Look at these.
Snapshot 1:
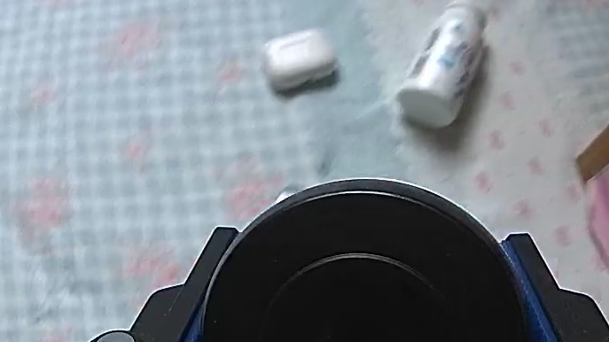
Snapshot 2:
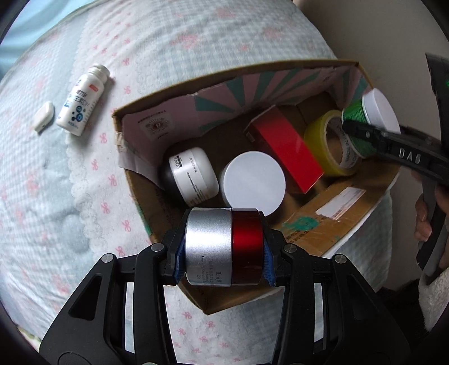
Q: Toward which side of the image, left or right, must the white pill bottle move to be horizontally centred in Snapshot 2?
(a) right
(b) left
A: (a)
